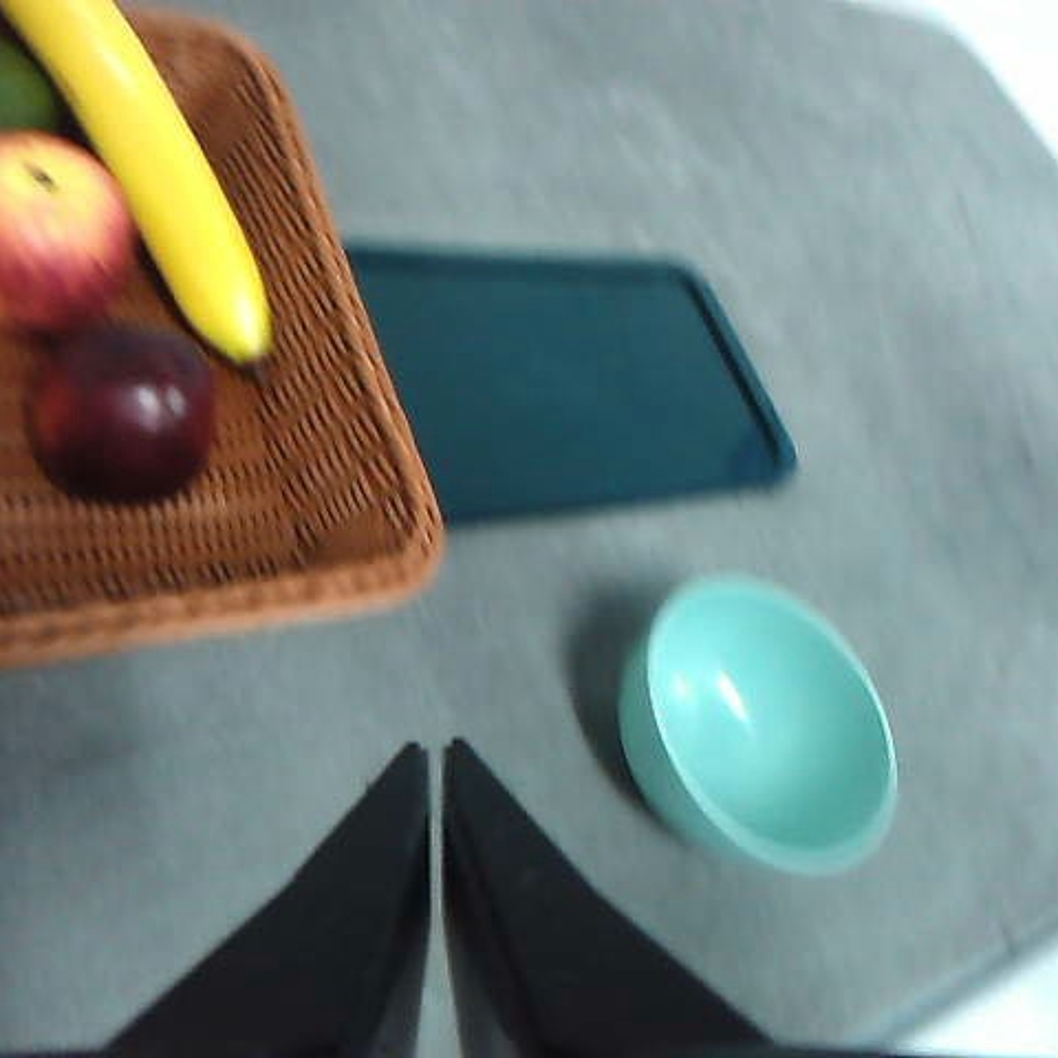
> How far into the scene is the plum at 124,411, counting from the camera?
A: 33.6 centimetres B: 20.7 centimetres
A
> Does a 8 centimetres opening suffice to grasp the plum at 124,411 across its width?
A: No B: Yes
B
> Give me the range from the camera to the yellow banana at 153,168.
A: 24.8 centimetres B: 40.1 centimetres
B
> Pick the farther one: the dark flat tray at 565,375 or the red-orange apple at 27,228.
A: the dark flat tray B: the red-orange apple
A
